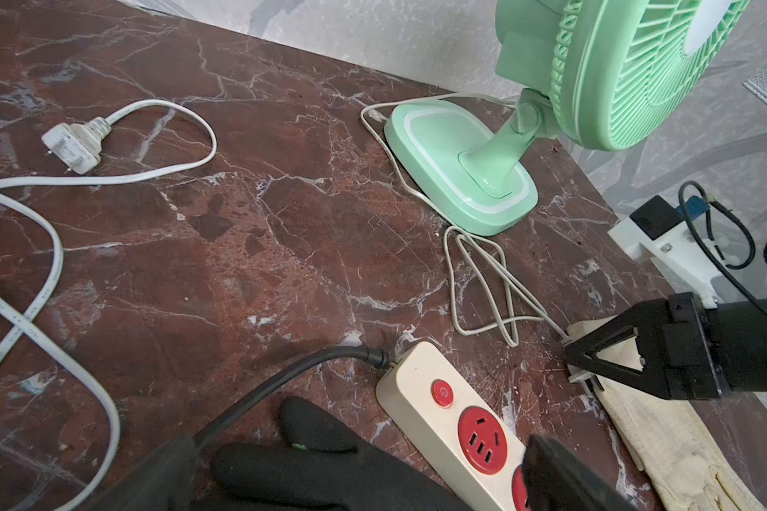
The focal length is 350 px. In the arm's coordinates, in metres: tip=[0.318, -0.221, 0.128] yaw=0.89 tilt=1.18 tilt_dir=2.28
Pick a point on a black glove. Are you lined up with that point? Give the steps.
Black glove: pixel (322, 503)
Where the gripper would land if lowered straight down: (273, 500)
Gap right in the picture ≈ 0.026 m
Gap up in the picture ≈ 0.000 m
Picture right, in the arm's axes = (cos(yaw), sin(yaw)) = (cos(0.89), sin(0.89)) = (0.629, 0.777)
Picture up, in the arm's axes = (-sin(yaw), cos(yaw)) = (-0.777, 0.629)
Move = gap right · picture right + gap up · picture up = 0.026 · (0.629, 0.777) + 0.000 · (-0.777, 0.629) = (0.016, 0.020) m
Goal = tip + move = (0.318, -0.221) + (0.016, 0.020) = (0.334, -0.201) m
Length of the move = √(0.016² + 0.020²) = 0.026 m
Lined up (within 0.02 m)? 0.026 ≥ 0.02, so no
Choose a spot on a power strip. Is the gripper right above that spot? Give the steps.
Power strip: pixel (443, 434)
Where the gripper would land if lowered straight down: (273, 500)
Gap right in the picture ≈ 0.096 m
Gap up in the picture ≈ 0.034 m
Picture right, in the arm's axes = (cos(yaw), sin(yaw)) = (cos(0.89), sin(0.89)) = (0.629, 0.777)
Picture up, in the arm's axes = (-sin(yaw), cos(yaw)) = (-0.777, 0.629)
Move = gap right · picture right + gap up · picture up = 0.096 · (0.629, 0.777) + 0.034 · (-0.777, 0.629) = (0.034, 0.096) m
Goal = tip + move = (0.318, -0.221) + (0.034, 0.096) = (0.352, -0.125) m
Length of the move = √(0.034² + 0.096²) = 0.102 m
Lined up (within 0.02 m)? 0.102 ≥ 0.02, so no
